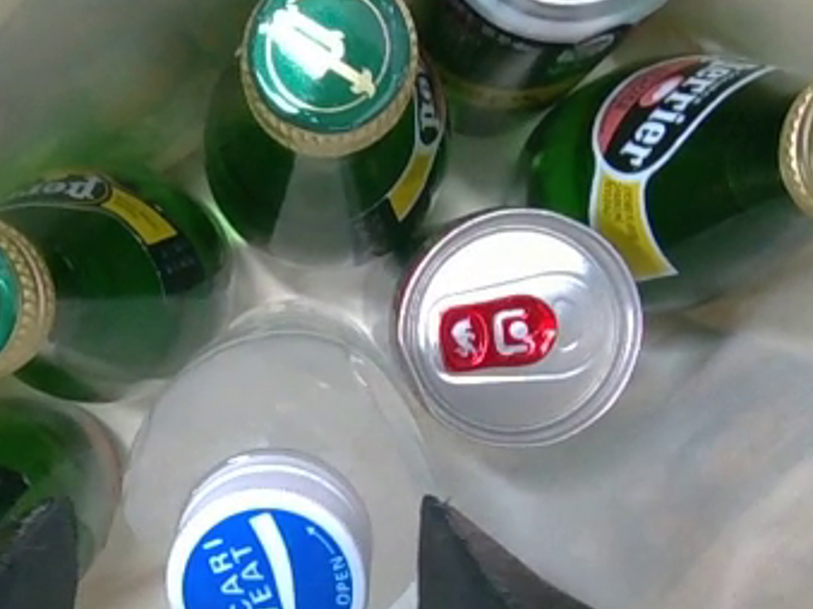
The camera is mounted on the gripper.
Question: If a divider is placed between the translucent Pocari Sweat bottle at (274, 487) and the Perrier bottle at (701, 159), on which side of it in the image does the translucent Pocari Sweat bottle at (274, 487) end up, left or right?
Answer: left

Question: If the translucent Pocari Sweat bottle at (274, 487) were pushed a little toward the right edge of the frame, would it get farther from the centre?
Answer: no

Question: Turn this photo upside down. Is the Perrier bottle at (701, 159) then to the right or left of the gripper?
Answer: left

